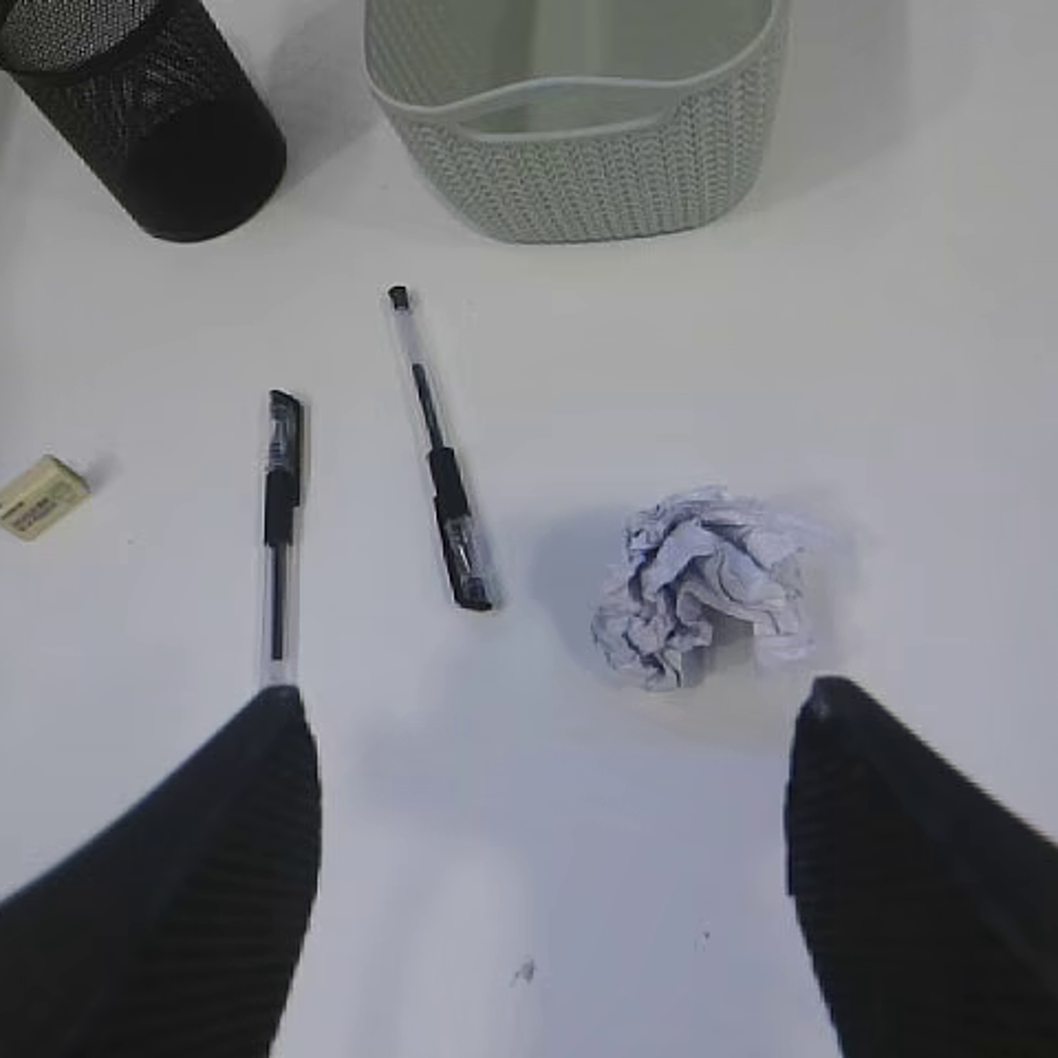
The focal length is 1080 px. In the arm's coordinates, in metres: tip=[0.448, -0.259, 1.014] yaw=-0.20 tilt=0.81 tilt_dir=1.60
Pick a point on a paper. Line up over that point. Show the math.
Paper: pixel (710, 583)
Where the gripper would land: (705, 822)
Error right in the picture ≈ 0.009 m
Error up in the picture ≈ 0.068 m
Picture right, in the arm's axes = (cos(yaw), sin(yaw)) = (cos(-0.20), sin(-0.20)) = (0.980, -0.199)
Picture up, in the arm's axes = (-sin(yaw), cos(yaw)) = (0.199, 0.980)
Move = error right · picture right + error up · picture up = 0.009 · (0.980, -0.199) + 0.068 · (0.199, 0.980) = (0.022, 0.065) m
New position = tip + move = (0.448, -0.259) + (0.022, 0.065) = (0.470, -0.194) m
Length of the move = √(0.022² + 0.065²) = 0.069 m
Already lined up (within 0.02 m)? 0.069 ≥ 0.02, so no
